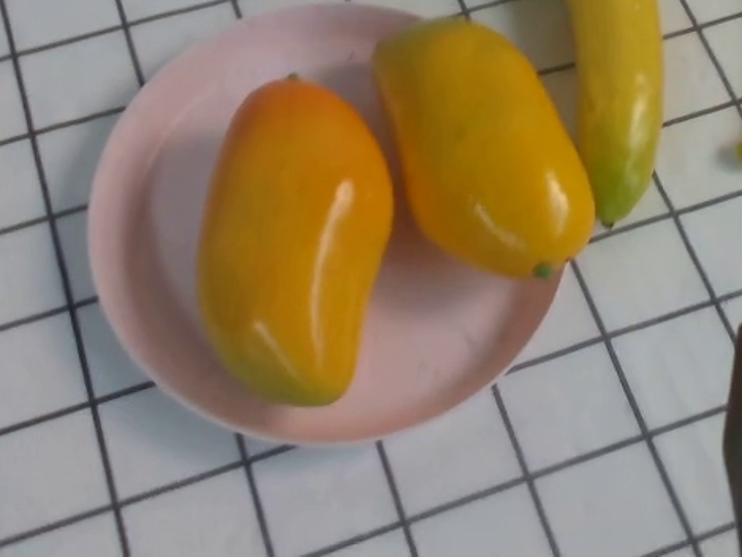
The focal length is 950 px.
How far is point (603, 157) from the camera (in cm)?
36.6
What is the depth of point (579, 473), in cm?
34.5
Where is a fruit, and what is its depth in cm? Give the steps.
Location: (299, 201)
Opposite edges: (253, 389), (330, 92)
Size in pixels = sqrt((330 - 253)^2 + (389 - 92)^2) = 307 px
True size: about 10.7 cm
Depth = focal length * true size / size in pixels = 950 * 10.7 / 307 = 33.1 cm
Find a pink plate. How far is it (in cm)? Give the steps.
Location: (446, 328)
Opposite edges: (196, 48), (402, 427)
Size in pixels = sqrt((402 - 196)^2 + (427 - 48)^2) = 431 px
True size: about 17.3 cm
Depth = focal length * true size / size in pixels = 950 * 17.3 / 431 = 38.1 cm
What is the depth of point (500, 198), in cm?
32.3
